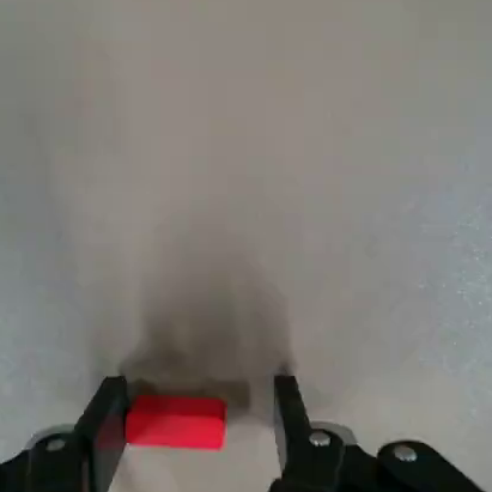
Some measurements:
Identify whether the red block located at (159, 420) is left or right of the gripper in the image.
left
